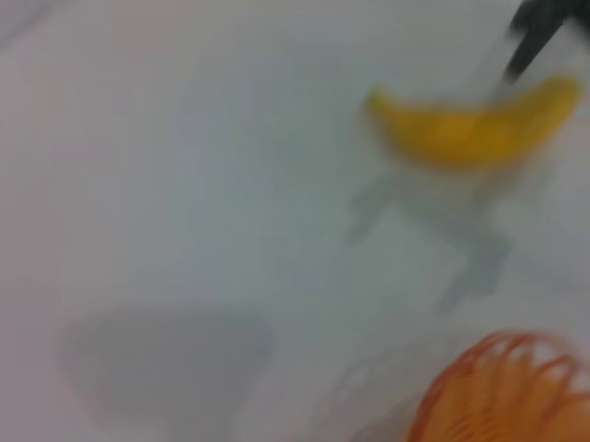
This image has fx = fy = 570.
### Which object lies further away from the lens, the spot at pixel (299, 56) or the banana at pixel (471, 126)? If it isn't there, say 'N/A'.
The spot at pixel (299, 56)

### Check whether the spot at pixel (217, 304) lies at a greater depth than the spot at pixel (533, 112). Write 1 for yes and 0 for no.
0

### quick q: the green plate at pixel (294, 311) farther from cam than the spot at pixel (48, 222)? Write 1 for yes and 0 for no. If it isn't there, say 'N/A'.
N/A

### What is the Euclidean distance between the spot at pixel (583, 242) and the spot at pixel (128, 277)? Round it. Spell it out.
Thirty-two centimetres

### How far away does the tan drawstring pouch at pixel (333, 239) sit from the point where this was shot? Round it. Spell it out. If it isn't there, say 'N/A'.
N/A

